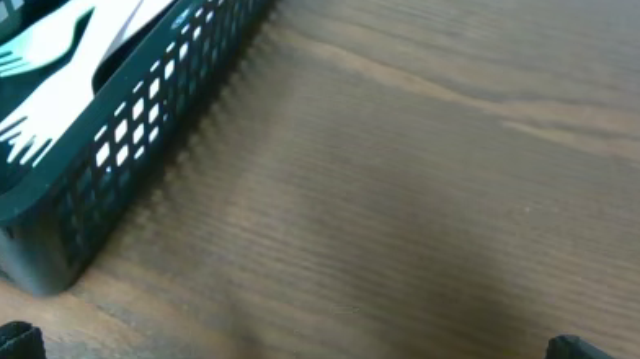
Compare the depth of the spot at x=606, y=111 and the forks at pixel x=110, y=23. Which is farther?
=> the spot at x=606, y=111
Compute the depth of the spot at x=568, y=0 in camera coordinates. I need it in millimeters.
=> 398 millimeters
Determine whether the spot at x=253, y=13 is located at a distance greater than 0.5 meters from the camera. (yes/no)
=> no
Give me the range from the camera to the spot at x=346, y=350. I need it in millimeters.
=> 213 millimeters
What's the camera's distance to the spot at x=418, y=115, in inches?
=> 11.7 inches
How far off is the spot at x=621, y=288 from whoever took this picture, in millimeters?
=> 257 millimeters
